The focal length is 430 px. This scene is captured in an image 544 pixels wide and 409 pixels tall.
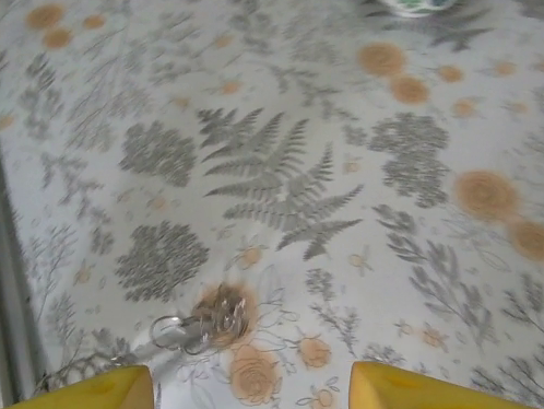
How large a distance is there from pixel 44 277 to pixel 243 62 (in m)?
0.24

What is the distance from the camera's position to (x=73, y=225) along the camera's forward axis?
298 millimetres

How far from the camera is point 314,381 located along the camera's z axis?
243 millimetres

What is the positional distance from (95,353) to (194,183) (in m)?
0.13

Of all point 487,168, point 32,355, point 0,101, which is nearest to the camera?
point 32,355

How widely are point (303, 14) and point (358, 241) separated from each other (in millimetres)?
236

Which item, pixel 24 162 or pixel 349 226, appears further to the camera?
pixel 24 162

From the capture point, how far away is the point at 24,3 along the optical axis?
43.2 cm

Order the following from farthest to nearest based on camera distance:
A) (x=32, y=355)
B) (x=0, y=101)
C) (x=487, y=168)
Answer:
(x=0, y=101), (x=487, y=168), (x=32, y=355)

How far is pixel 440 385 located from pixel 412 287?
0.662 feet

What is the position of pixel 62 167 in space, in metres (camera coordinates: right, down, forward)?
(-0.163, -0.029, 0.324)

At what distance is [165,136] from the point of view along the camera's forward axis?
337 mm

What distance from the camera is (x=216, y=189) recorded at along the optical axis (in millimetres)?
310

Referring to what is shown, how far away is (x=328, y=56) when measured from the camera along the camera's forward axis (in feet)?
1.24

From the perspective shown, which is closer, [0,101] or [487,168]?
[487,168]

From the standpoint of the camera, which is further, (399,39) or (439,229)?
(399,39)

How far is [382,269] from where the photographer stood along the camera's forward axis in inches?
10.88

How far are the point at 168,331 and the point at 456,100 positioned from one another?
0.28 m

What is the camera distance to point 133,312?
0.869ft

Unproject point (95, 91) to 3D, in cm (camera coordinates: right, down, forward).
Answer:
(-15.3, -9.8, 36.5)

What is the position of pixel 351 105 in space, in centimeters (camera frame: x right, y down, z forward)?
(6.3, -7.8, 34.7)

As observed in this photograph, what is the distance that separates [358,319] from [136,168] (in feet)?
0.64

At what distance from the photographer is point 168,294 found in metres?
0.27
